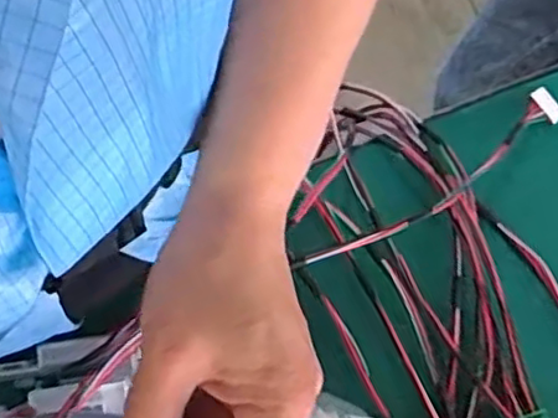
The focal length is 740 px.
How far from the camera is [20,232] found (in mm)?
254

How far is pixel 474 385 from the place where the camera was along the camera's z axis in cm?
46.0

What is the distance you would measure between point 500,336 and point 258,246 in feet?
0.82

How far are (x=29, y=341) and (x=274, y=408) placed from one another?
0.17 metres

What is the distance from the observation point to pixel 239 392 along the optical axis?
26.6 centimetres

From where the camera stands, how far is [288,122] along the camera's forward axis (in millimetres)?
281

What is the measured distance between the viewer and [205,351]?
0.26m

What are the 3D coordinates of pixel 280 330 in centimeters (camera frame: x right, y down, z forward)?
(0.0, 4.3, 26.6)

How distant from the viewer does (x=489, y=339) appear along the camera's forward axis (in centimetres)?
46.9

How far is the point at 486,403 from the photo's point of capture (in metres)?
0.46

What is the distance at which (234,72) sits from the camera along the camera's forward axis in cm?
27.7

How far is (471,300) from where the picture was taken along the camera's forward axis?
47.5 centimetres

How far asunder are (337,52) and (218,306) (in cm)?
11.0

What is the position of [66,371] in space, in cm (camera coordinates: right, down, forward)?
(-12.0, 9.1, 41.0)

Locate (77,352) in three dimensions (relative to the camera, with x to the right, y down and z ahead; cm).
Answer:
(-11.5, 8.2, 41.5)
